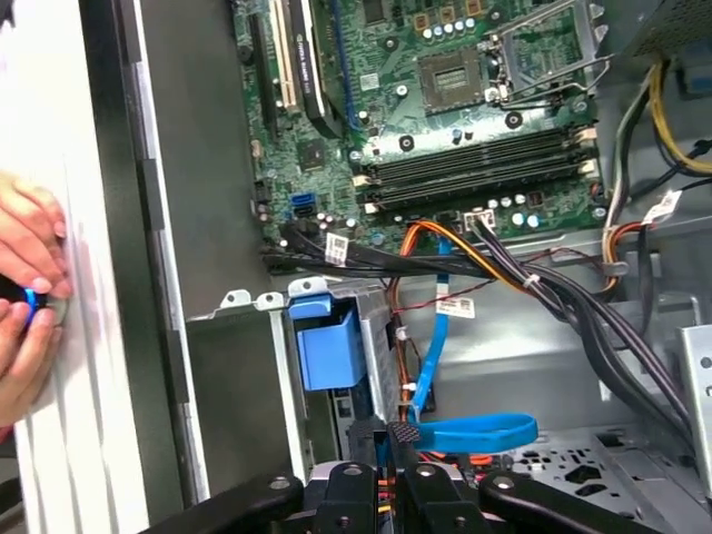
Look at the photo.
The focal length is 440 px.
<question>What's the depth to the point at (73, 43)? Report lengths in cm. Reply in plain English.</question>
<answer>It's roughly 40.9 centimetres from the lens.</answer>
<question>please estimate depth for the point at (553, 444)
Report lengths in cm. Reply in plain English.</question>
<answer>Maybe 31.0 centimetres.</answer>
<question>Give the range difference of the point at (396, 326) relative to the point at (363, 456). Report lengths in cm. Reply in plain English.</question>
<answer>The point at (396, 326) is 12.2 centimetres farther back.</answer>
<question>Which one is more in the foreground, the point at (522, 361) or the point at (549, 495)? Reply in plain English.</question>
<answer>I'd say the point at (549, 495).</answer>
<question>What depth does the camera see the point at (85, 97) at? Report lengths in cm. Reply in plain English.</question>
<answer>Maybe 40.7 centimetres.</answer>
<question>How much is the distance from the point at (522, 361) to the point at (396, 326)? Report lengths in cm. Reply in plain English.</question>
<answer>11.8 centimetres</answer>
